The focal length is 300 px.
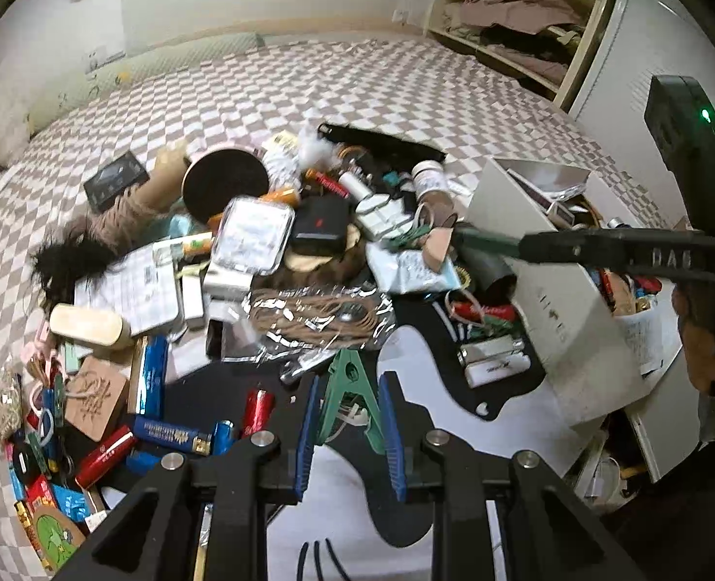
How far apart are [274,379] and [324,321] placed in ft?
0.224

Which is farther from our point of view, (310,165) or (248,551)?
(310,165)

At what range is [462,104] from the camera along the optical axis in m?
0.664

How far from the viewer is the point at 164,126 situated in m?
0.454

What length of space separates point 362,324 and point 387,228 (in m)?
0.111

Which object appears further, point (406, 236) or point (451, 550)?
point (406, 236)

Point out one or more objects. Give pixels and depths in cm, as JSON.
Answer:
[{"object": "green plastic spring clamp", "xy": [350, 386], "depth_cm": 12.0}, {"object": "checked bedspread", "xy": [399, 69], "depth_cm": 75.7}]

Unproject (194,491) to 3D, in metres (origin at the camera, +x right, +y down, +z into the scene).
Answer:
(-0.043, 0.054, 0.058)

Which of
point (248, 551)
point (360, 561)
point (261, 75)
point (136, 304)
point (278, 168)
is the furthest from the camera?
point (261, 75)

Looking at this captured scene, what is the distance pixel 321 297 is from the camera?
0.277m

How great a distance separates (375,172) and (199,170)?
208 mm

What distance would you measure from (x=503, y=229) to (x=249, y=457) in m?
0.339

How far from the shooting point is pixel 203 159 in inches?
9.71

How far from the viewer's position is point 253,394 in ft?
0.745

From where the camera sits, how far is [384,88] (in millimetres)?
638

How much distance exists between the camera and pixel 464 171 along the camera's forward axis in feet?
1.547

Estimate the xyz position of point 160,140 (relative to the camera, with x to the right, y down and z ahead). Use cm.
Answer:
(-37.0, -29.1, 42.7)

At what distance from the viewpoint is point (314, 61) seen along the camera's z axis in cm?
71.5
